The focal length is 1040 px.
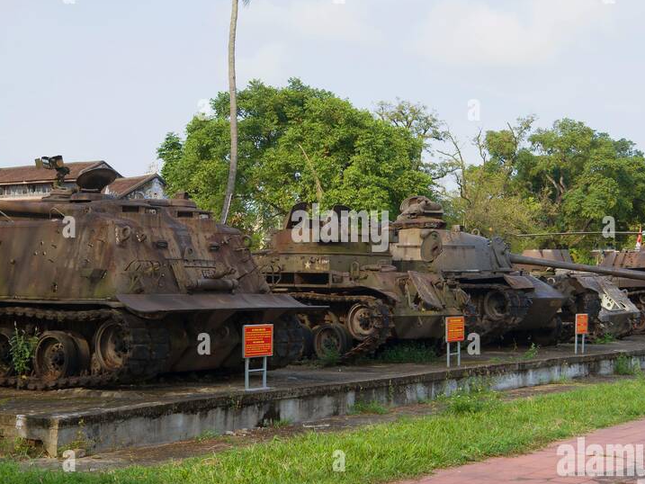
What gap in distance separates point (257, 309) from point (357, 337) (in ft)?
13.7

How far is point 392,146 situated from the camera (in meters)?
37.3

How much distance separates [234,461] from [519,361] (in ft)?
29.4

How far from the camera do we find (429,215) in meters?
20.6

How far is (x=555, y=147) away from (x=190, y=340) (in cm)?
4485

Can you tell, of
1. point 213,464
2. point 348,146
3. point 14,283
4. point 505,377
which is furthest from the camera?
point 348,146

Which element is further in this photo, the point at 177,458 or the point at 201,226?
the point at 201,226

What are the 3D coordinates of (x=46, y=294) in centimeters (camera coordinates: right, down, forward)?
(-331, 63, 1248)

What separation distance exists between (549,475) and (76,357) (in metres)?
5.92

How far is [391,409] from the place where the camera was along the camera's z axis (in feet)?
42.6

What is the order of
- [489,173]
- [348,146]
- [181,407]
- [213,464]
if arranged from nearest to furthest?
1. [213,464]
2. [181,407]
3. [348,146]
4. [489,173]

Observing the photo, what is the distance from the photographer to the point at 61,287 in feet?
40.6

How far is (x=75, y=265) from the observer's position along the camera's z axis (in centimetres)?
1235

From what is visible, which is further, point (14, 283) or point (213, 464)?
point (14, 283)

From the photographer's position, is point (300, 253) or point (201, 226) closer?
point (201, 226)

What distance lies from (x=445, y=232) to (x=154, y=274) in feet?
28.9

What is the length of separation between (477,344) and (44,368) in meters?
8.65

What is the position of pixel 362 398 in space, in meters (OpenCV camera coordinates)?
(0.49, 1.95, 12.84)

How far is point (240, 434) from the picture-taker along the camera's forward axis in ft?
35.5

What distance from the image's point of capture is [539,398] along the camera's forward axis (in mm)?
13669

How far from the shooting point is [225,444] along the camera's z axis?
10031mm

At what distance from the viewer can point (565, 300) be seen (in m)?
21.2

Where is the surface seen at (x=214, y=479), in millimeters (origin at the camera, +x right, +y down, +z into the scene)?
(-802, 1769, 7677)
